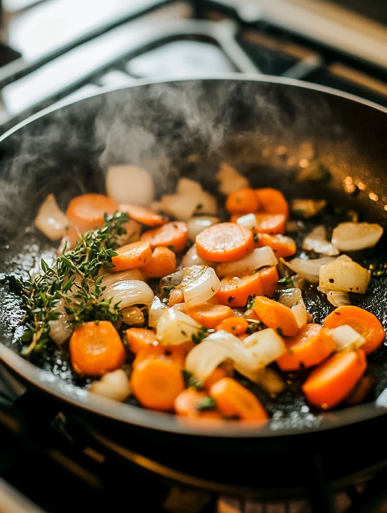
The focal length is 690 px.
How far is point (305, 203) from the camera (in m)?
0.412
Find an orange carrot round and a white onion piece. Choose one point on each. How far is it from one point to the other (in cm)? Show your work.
Orange carrot round: at (334, 378), depth ≈ 29.8 cm
White onion piece: at (248, 262), depth ≈ 36.7 cm
Difference across the image ≈ 5.9 cm
Depth difference = 36.7 − 29.8 = 6.9 cm
Straight-line distance = √(difference across the image² + depth difference²) = √(5.9² + 6.9²) = 9.1 cm
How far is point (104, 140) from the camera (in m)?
0.415
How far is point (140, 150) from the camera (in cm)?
42.5
